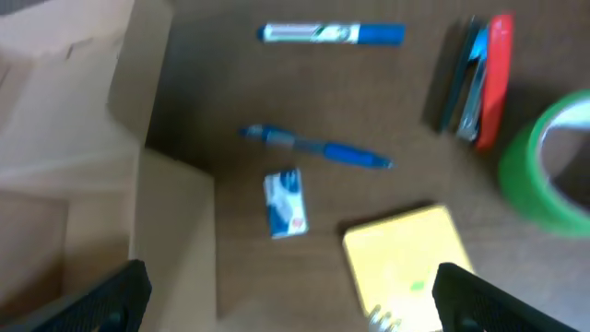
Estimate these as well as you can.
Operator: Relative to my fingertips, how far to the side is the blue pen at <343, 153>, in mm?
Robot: 42 mm right
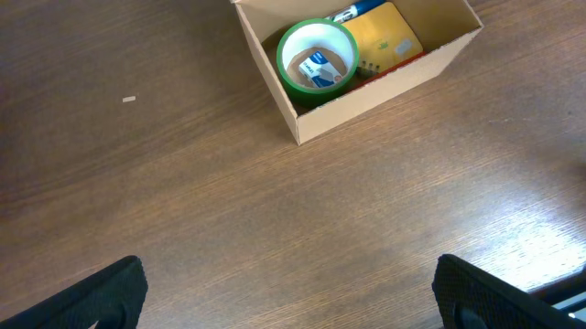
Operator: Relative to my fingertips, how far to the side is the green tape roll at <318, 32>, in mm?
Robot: 29 mm right
